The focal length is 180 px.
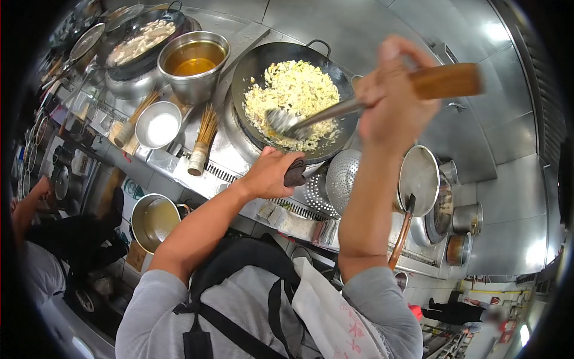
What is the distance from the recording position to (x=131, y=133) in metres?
0.448

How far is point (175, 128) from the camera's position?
50.5cm

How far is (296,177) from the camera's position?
39.7 centimetres

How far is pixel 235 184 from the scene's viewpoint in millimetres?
385

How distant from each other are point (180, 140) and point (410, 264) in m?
1.271

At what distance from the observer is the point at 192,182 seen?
54.3 centimetres

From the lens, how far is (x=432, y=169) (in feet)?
2.160

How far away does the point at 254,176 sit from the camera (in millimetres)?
389

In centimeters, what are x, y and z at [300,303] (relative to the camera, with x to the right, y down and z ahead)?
(1.0, 14.2, 18.6)

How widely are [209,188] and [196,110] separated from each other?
1.159 feet

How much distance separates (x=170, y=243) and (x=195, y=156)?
0.326m

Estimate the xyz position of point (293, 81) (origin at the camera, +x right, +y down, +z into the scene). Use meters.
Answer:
(0.006, -0.383, 0.614)

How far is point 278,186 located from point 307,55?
1.808ft

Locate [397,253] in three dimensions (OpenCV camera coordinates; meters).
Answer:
(0.381, 0.254, 0.550)

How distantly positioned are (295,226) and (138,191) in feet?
4.326

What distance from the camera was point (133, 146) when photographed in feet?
1.549

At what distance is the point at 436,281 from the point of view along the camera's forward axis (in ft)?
6.241
